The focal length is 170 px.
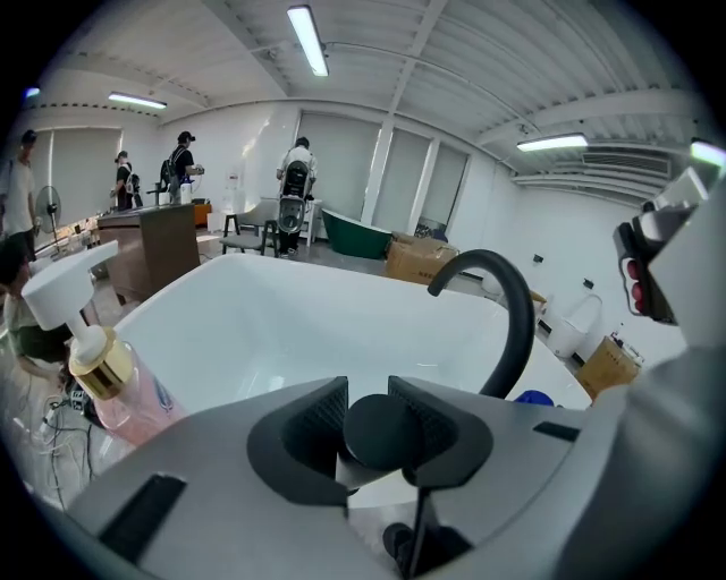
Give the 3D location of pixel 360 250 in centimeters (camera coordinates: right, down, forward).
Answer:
(-8.9, -75.6, 300.9)

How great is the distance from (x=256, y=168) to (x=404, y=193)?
121.13 inches

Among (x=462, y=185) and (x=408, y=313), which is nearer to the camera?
(x=408, y=313)

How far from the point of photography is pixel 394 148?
280.4 cm

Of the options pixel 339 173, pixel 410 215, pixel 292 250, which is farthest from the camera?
pixel 410 215

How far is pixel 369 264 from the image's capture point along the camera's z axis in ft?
9.39

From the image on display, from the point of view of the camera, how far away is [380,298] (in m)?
0.76

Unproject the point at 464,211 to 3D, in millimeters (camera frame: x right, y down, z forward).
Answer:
(2156, -1786, 3231)

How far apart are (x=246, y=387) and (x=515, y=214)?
5.37 meters

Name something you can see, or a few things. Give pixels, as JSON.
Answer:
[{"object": "gold pump", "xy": [108, 385]}, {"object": "spout", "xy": [513, 323]}]

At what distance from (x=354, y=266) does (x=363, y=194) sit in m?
1.73

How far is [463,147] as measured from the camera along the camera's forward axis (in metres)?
2.62

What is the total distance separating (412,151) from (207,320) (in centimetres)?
406.4

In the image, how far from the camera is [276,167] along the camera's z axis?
2722mm

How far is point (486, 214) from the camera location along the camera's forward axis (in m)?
3.24

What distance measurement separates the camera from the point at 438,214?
11.215ft

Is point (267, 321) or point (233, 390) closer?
point (233, 390)

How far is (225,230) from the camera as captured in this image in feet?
4.15
